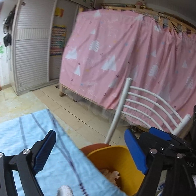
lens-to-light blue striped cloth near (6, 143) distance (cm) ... 14.9
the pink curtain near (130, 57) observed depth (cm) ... 106.7
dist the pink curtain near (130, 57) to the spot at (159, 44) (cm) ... 39.3
